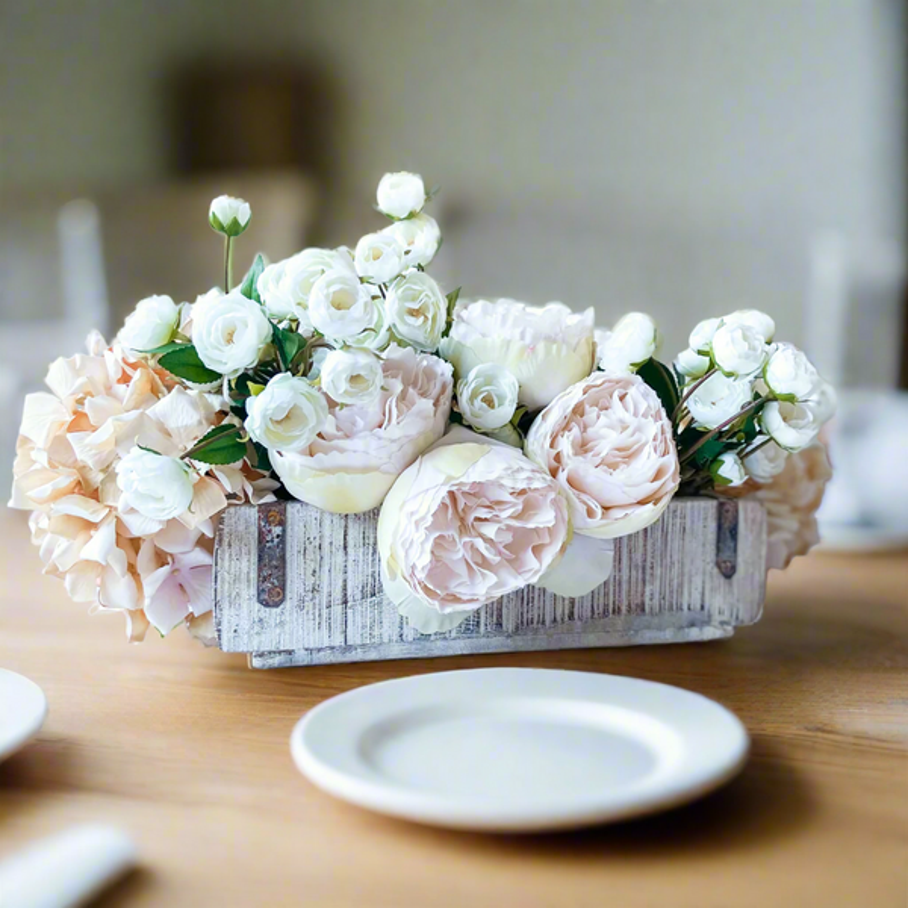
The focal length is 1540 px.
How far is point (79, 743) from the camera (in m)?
0.762
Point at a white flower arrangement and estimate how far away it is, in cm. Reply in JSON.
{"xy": [398, 427], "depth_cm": 79.9}
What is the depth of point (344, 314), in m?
0.772
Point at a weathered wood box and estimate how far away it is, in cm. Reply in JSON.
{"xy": [351, 616], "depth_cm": 86.0}
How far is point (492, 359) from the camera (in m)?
0.847
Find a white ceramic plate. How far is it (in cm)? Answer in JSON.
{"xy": [518, 746], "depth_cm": 72.5}
